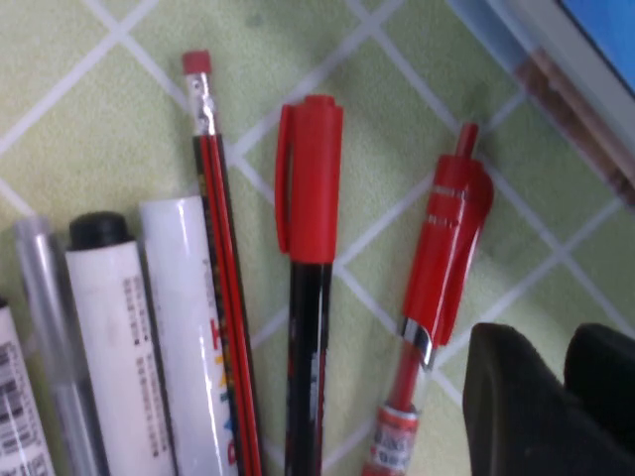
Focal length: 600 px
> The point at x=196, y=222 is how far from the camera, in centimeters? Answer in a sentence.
Relative to the camera, the point at x=196, y=222 sits at a depth of 14.5 centimeters.
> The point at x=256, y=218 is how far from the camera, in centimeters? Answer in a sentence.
Relative to the camera, the point at x=256, y=218 sits at a depth of 15.6 centimeters.
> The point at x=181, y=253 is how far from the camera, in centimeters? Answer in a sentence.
Relative to the camera, the point at x=181, y=253 sits at a depth of 14.3 centimeters.
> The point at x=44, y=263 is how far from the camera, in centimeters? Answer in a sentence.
Relative to the camera, the point at x=44, y=263 sits at a depth of 14.6 centimeters.
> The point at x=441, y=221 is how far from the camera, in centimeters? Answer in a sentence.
Relative to the camera, the point at x=441, y=221 sits at a depth of 15.2 centimeters.
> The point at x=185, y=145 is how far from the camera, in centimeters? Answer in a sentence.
Relative to the camera, the point at x=185, y=145 sits at a depth of 15.2 centimeters.
